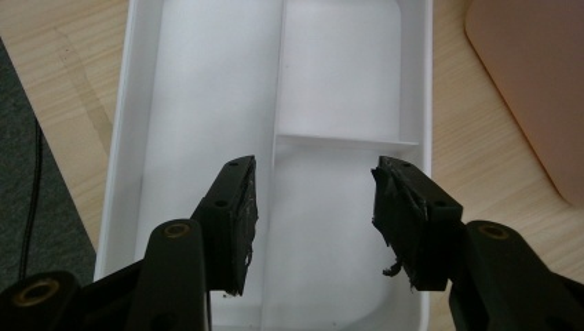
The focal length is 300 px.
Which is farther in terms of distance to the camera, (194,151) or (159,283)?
(194,151)

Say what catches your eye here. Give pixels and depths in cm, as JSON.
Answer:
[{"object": "white divided tray", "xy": [207, 90], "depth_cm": 17.8}]

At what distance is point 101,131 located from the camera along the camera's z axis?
17.3 cm

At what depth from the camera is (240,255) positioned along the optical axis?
0.081 meters

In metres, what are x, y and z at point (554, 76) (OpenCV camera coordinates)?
(0.130, -0.044, 0.147)

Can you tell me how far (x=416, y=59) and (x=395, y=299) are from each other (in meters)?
0.140

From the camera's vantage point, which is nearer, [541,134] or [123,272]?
[123,272]

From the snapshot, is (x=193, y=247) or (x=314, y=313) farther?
(x=314, y=313)

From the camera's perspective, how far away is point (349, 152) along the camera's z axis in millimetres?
179

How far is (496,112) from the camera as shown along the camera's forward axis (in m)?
0.186

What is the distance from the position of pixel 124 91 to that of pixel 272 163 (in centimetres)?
8.4

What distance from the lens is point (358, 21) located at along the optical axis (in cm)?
18.7

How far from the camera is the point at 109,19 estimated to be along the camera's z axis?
7.06 inches

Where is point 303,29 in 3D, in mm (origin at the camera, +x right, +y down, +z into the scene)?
(7, -84, 185)

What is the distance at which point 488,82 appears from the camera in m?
0.188

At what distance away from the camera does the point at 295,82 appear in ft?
0.594

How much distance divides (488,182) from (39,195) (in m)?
0.982

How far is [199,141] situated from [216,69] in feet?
0.147
